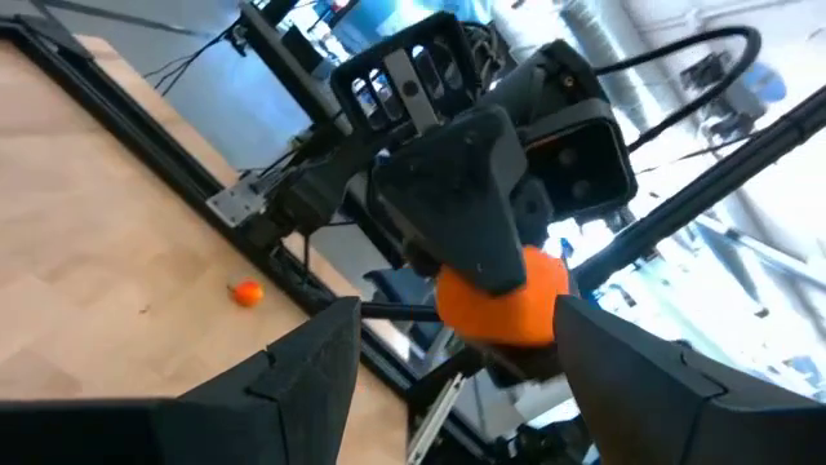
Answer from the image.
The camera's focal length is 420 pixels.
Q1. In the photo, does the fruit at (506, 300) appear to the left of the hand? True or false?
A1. false

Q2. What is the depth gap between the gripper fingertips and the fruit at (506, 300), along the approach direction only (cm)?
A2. 1.1 centimetres

